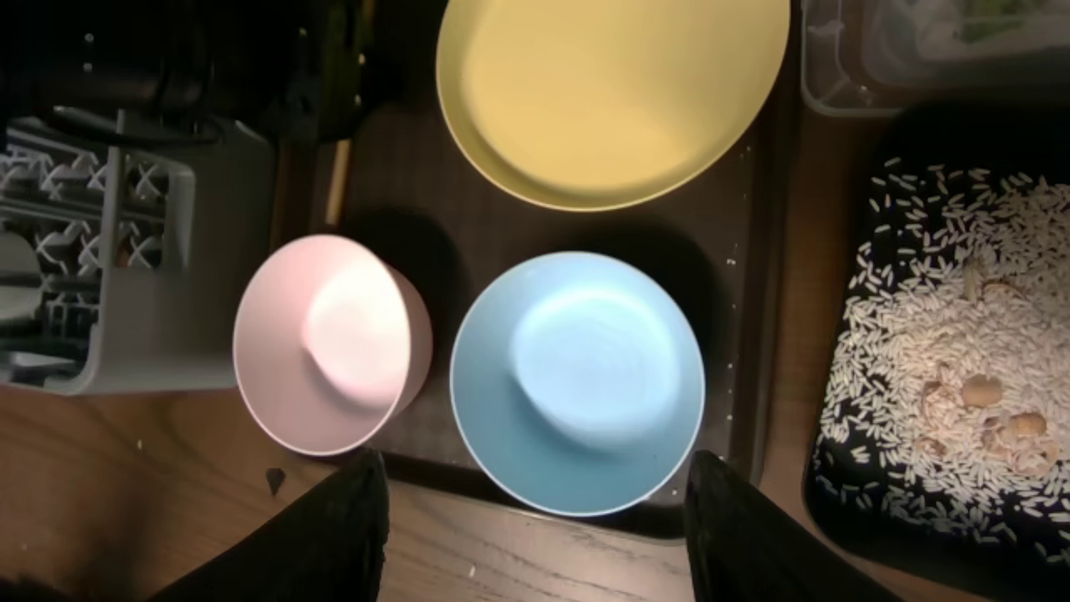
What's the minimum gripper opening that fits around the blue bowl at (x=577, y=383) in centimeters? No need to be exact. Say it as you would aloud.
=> twelve centimetres
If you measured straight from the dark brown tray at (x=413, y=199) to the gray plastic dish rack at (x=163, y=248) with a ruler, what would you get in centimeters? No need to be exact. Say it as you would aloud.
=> fourteen centimetres
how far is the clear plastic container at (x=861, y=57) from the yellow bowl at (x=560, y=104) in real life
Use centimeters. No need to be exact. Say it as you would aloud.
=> fifteen centimetres
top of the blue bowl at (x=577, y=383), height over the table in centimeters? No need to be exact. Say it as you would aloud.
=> four centimetres
